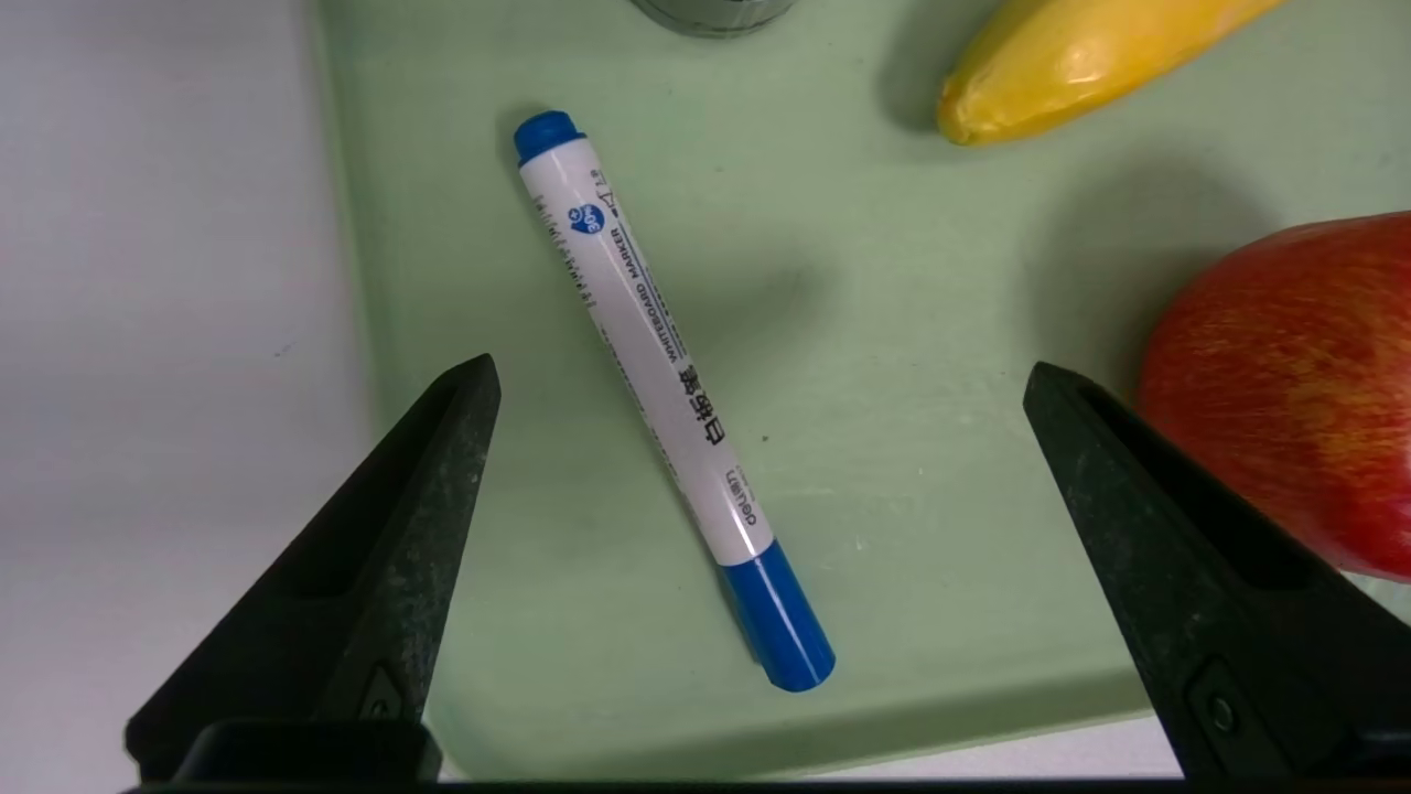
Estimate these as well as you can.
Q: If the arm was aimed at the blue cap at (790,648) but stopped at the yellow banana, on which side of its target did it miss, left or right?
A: right
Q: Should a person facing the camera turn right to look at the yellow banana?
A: no
